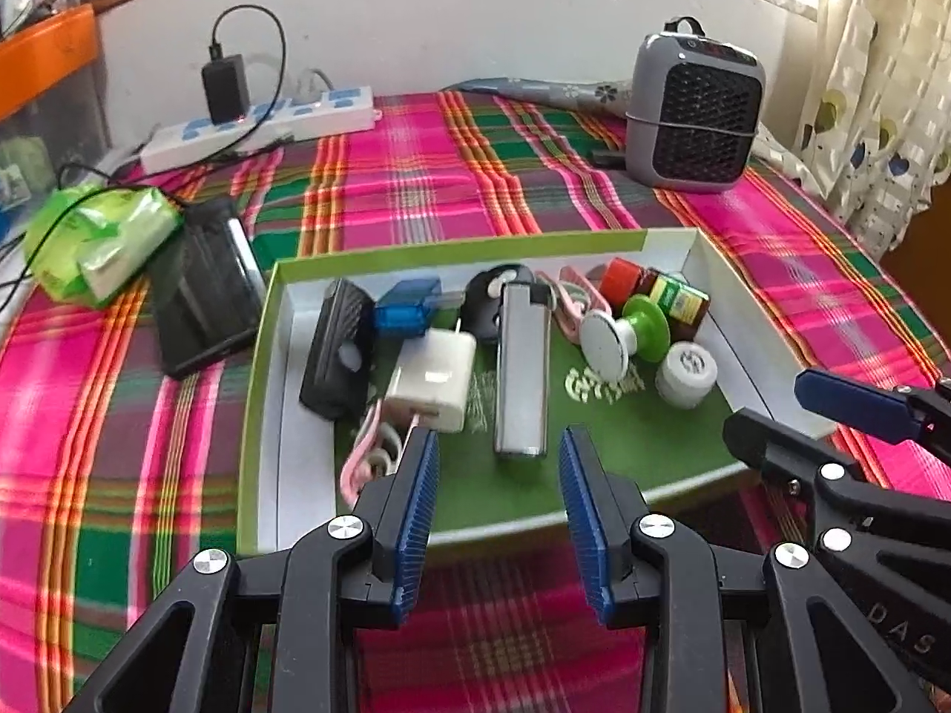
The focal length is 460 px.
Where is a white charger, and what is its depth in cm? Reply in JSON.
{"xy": [432, 374], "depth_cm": 18.3}
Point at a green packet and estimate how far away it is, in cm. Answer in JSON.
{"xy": [110, 247], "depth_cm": 20.4}
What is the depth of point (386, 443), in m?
0.17
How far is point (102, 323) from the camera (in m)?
0.21
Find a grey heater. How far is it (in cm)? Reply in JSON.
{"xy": [696, 89], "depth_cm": 28.1}
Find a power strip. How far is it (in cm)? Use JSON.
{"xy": [346, 109], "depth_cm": 38.4}
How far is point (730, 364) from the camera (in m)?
0.22
